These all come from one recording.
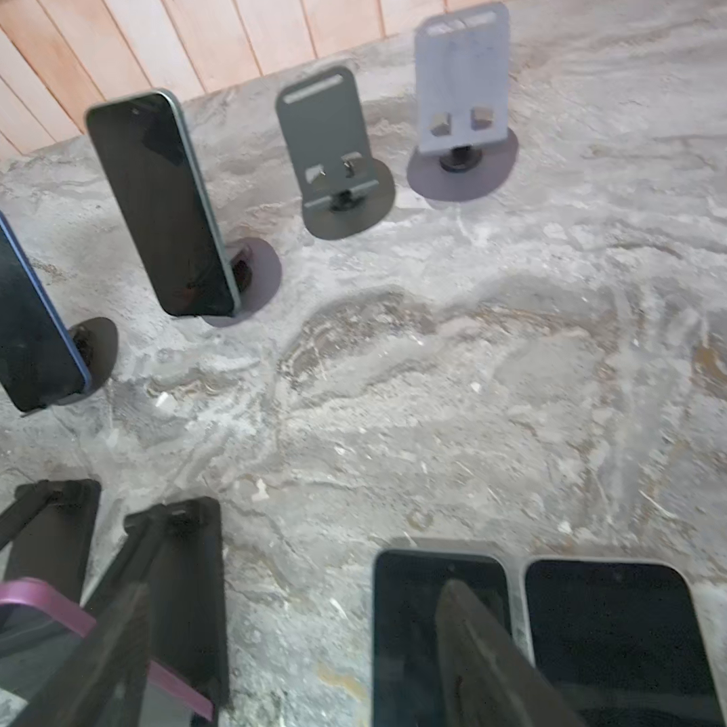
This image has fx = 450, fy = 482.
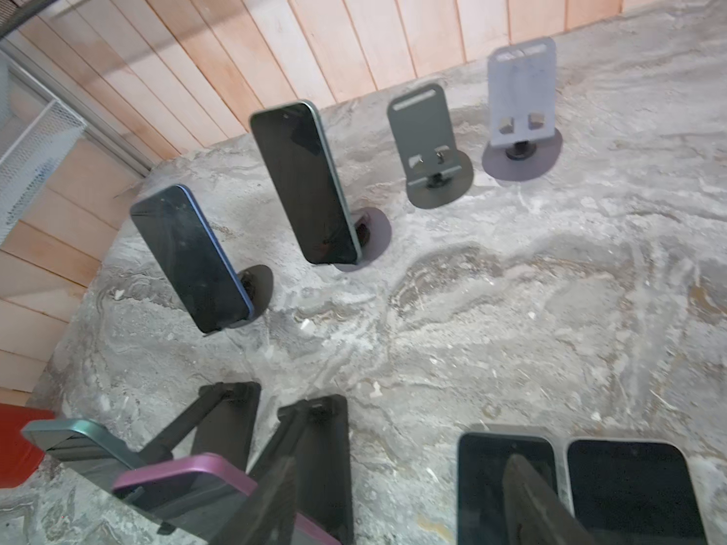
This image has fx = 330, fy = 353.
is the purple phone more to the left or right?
left
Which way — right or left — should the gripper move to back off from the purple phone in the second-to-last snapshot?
right
